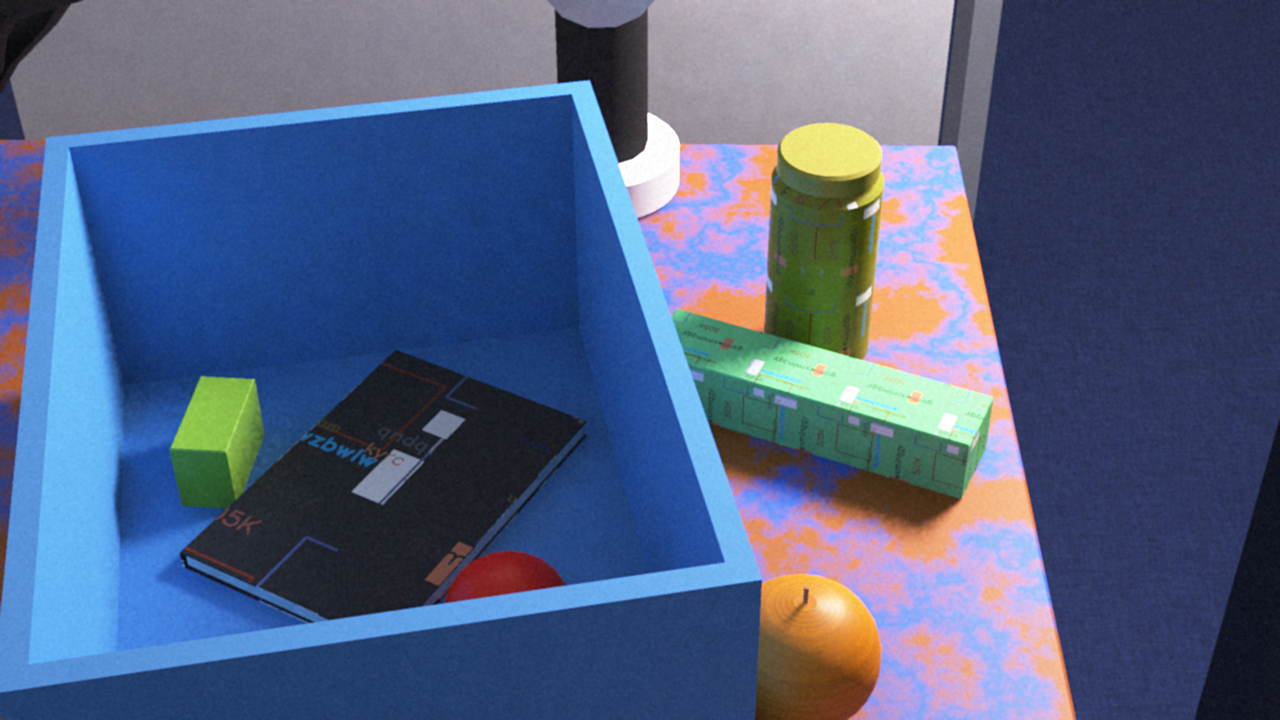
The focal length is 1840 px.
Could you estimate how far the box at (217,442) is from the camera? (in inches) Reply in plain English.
From the viewpoint of this photo, the box at (217,442) is 39.2 inches away.
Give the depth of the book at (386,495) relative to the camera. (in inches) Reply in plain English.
The book at (386,495) is at a depth of 39.7 inches.
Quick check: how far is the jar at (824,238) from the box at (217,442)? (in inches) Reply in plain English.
The segment joining the jar at (824,238) and the box at (217,442) has a length of 13.9 inches.
